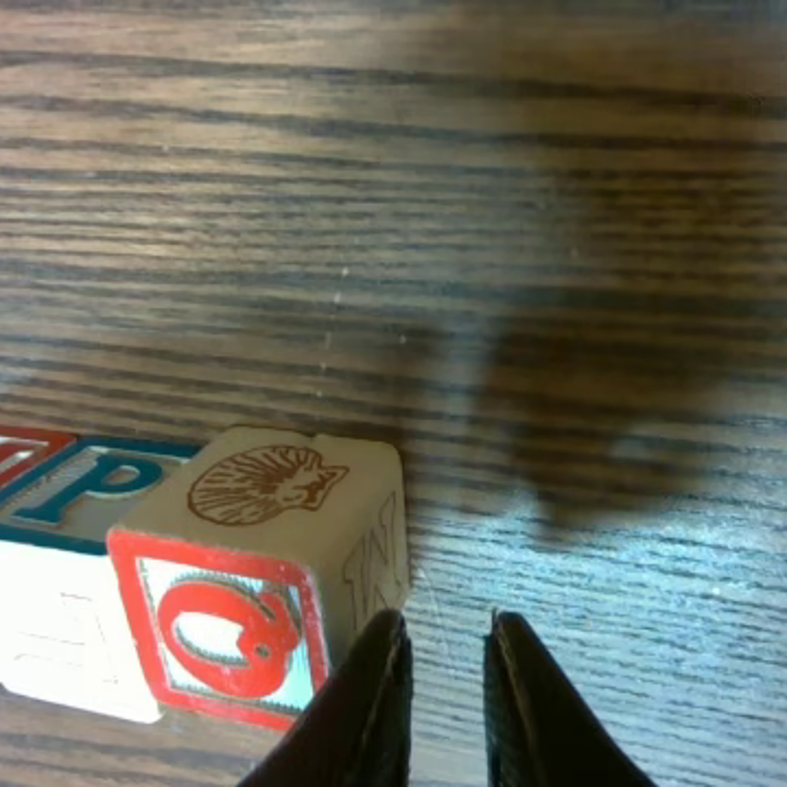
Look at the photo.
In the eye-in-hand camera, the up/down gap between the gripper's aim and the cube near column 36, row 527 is 12 millimetres up.
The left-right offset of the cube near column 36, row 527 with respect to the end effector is 58 millimetres left.
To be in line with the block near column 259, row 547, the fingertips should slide 22 millimetres left.
